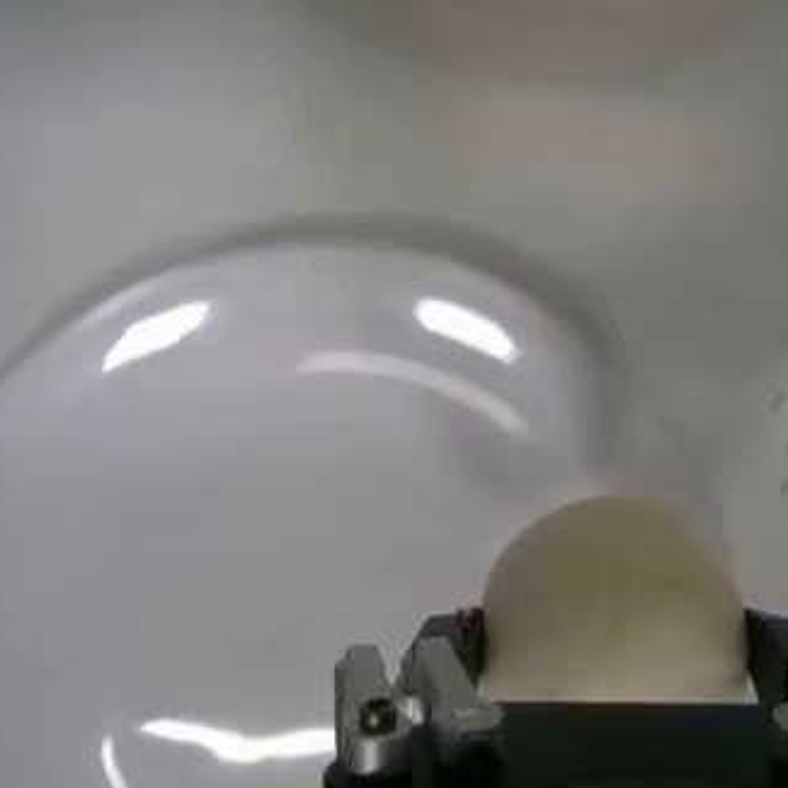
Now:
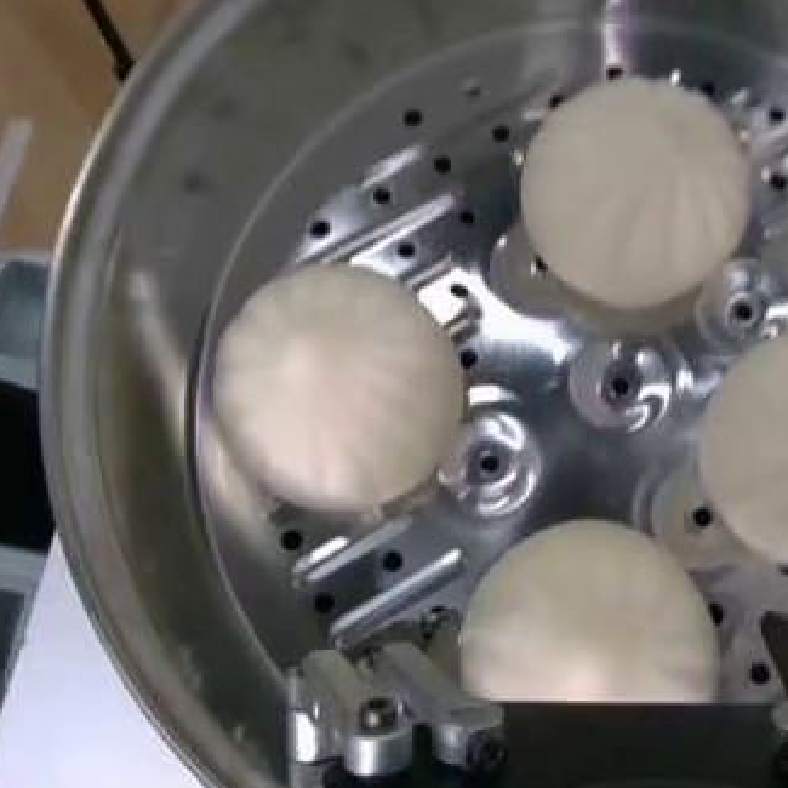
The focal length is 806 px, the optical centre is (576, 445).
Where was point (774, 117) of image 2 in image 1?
out of view
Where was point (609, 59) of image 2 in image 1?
out of view
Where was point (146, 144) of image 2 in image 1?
out of view
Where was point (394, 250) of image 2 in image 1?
out of view
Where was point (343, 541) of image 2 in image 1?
out of view
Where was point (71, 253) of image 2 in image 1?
out of view
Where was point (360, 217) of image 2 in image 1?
out of view
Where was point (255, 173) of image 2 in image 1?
out of view
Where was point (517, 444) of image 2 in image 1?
out of view
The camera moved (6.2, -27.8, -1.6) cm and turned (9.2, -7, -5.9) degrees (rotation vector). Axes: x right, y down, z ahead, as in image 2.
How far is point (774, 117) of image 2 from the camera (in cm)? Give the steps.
Same point in image 1: out of view, so can't triangulate
Depth by eye: about 29.3 cm
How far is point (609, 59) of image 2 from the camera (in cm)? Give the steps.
Same point in image 1: out of view, so can't triangulate
Depth by eye: about 29.9 cm
